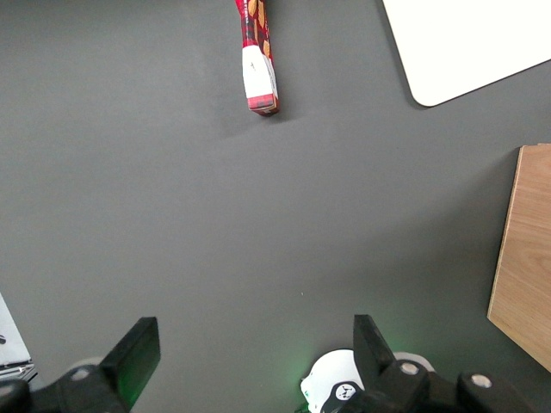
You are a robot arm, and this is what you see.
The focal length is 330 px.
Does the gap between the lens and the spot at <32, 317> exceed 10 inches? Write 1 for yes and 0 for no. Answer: 1
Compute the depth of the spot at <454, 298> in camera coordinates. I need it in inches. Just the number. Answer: 27
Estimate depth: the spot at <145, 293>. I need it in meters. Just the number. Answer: 0.71
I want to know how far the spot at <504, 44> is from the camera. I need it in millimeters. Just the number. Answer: 580
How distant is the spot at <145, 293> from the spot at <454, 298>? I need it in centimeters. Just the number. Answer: 65
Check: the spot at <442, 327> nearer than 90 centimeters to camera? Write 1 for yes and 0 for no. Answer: 1
